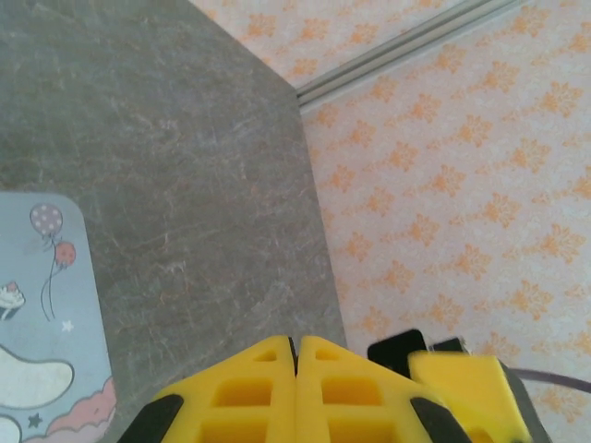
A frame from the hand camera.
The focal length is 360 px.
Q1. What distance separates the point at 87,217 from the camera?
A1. roughly 28.5 centimeters

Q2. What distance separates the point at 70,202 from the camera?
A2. roughly 19.9 centimeters

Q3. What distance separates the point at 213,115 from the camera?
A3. roughly 46.7 centimeters

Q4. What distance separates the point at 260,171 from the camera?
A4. roughly 53.1 centimeters

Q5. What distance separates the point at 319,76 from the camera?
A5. roughly 74.0 centimeters

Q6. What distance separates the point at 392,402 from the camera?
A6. roughly 6.2 centimeters

